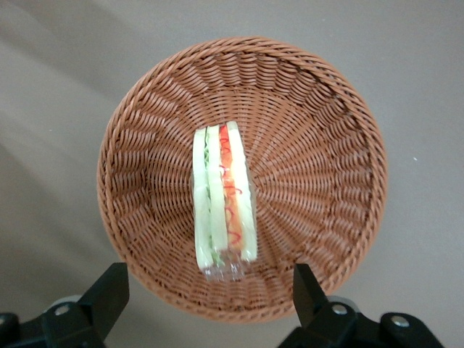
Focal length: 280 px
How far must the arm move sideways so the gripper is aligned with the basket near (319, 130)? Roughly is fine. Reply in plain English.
Close to 110mm right.
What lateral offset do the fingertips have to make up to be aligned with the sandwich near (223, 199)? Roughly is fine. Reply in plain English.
Just about 4mm right.
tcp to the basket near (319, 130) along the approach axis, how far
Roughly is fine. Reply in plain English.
Looks like 169mm.
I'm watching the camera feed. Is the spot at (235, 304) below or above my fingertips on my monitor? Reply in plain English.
In the 2D image, the spot at (235, 304) is below the fingertips.
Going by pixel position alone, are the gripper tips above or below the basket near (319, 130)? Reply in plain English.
The gripper tips appear below the basket near (319, 130) in the photo.
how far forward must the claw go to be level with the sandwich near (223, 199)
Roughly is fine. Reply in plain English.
About 83mm.
